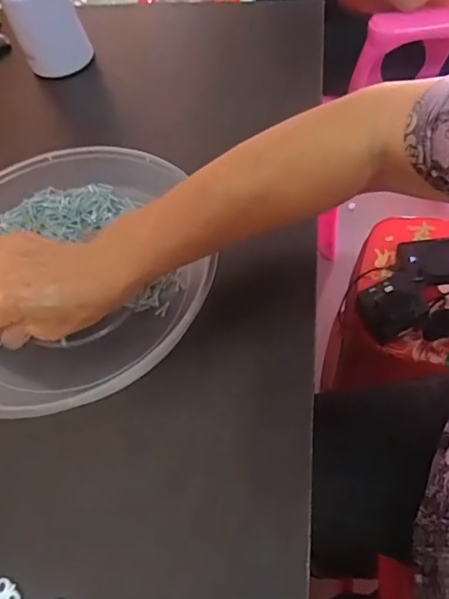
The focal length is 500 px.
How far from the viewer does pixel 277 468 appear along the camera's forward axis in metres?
0.33

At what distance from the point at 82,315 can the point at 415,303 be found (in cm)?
47.2

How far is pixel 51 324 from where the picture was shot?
0.34 m

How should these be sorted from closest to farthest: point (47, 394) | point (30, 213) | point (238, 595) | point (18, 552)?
point (238, 595)
point (18, 552)
point (47, 394)
point (30, 213)

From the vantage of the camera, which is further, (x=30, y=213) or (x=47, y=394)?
(x=30, y=213)

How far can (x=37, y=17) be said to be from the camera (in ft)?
1.78

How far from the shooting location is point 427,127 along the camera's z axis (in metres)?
0.26

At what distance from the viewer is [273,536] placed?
30.5cm

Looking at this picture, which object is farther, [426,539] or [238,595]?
[426,539]

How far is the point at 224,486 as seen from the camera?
32.2 centimetres

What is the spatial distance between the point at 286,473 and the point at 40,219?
0.991 feet

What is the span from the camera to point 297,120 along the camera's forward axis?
0.32 m

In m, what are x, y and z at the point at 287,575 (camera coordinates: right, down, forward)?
(0.037, 0.156, 0.292)

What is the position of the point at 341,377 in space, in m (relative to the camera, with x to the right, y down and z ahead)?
(0.178, 0.115, 0.744)

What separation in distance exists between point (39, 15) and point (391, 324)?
1.784 ft

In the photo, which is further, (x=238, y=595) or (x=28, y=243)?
(x=28, y=243)

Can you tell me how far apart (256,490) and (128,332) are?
153 mm

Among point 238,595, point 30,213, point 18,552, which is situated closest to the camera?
point 238,595

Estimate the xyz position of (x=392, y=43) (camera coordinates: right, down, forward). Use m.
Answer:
(0.279, -0.425, 0.786)

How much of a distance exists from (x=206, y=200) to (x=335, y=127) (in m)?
0.10

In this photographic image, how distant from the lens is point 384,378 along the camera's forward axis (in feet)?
2.39

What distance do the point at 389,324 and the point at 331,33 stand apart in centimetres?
55.6

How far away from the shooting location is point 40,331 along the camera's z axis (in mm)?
350
